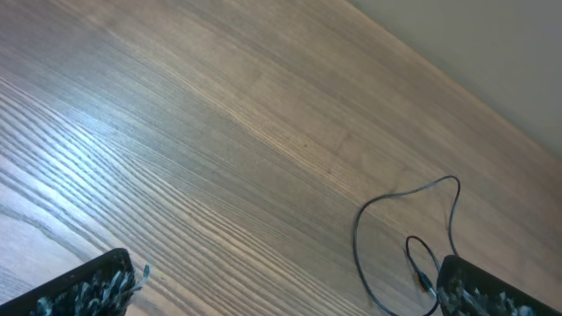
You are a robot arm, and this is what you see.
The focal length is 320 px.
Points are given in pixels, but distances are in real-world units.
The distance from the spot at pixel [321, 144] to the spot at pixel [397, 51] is 301 millimeters.
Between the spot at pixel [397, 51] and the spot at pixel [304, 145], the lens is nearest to the spot at pixel [304, 145].
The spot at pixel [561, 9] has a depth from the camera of 504 millimeters.
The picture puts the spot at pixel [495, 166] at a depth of 605 millimeters.
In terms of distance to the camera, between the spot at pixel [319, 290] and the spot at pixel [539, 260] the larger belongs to the spot at pixel [539, 260].
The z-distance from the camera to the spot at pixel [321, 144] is 484 millimeters.
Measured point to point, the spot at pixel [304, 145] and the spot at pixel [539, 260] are 475 millimeters apart.
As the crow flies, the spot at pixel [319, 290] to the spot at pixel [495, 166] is 448 millimeters.
